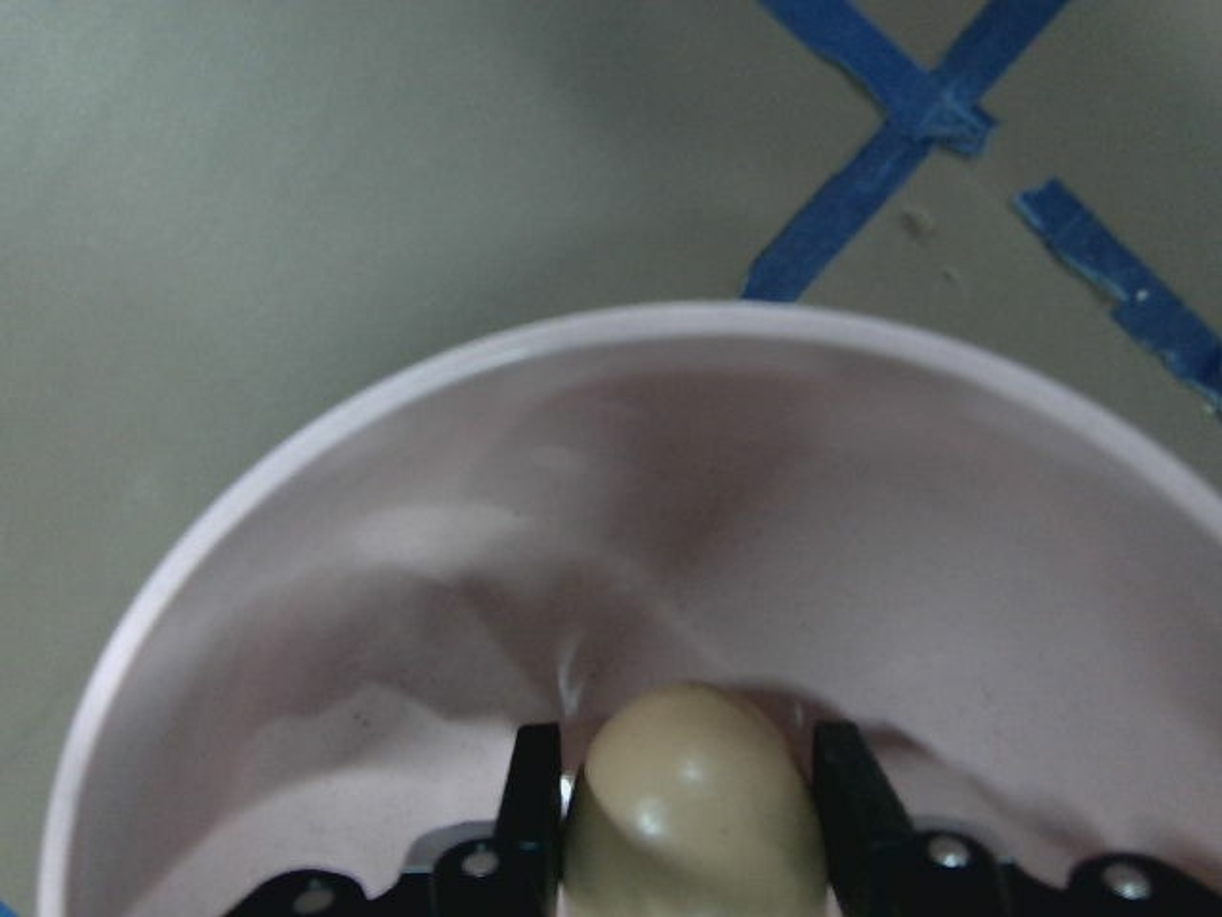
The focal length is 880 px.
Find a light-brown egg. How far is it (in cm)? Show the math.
Location: (695, 833)
Edge pixels: (575, 800), (810, 800)
Apparent span = 810 - 575 = 235 px
Physical span ≈ 3.6 cm
Depth = focal length × physical span / apparent span = 880 × 3.6 / 235 = 13.5 cm
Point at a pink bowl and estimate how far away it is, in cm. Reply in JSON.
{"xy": [382, 575], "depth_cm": 14.7}
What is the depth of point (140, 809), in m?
0.11
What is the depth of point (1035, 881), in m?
0.11
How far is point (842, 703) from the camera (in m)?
0.15
